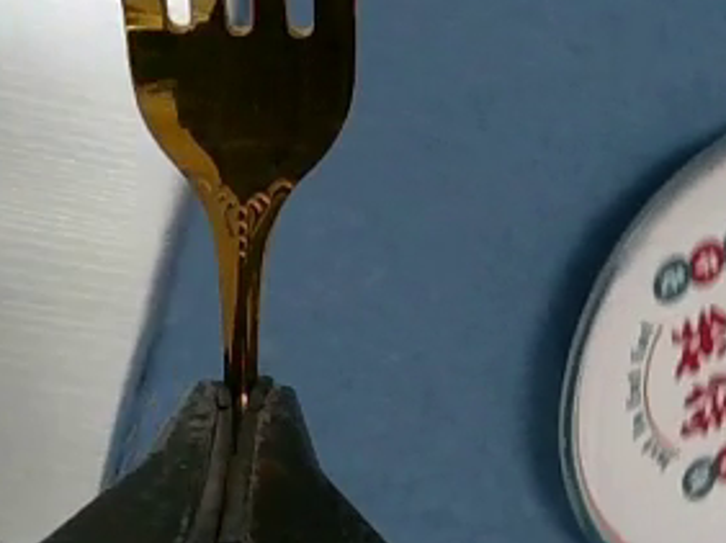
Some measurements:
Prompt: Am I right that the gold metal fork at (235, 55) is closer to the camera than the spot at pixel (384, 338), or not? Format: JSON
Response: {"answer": true}

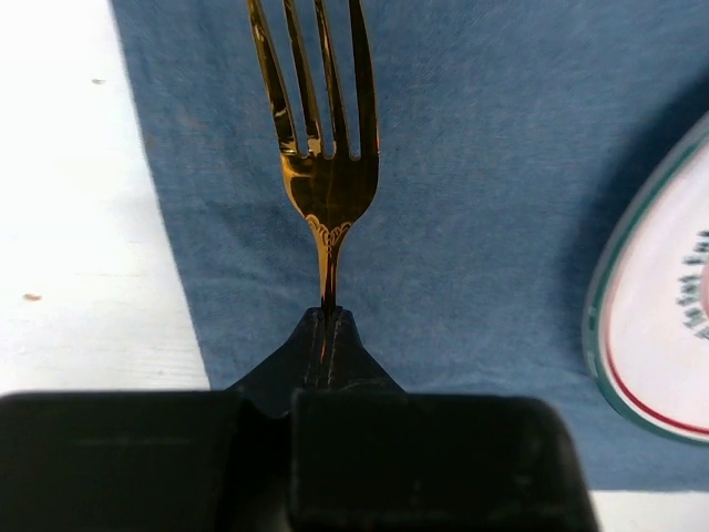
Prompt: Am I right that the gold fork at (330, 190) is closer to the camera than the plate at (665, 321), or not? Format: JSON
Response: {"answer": true}

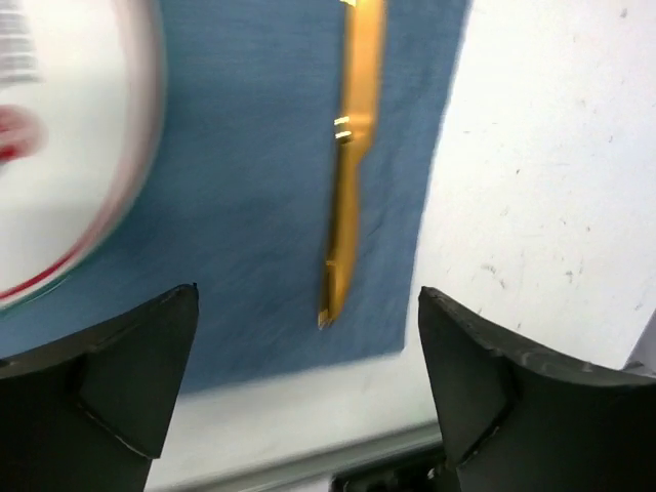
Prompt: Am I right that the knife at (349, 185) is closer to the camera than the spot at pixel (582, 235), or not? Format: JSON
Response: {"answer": true}

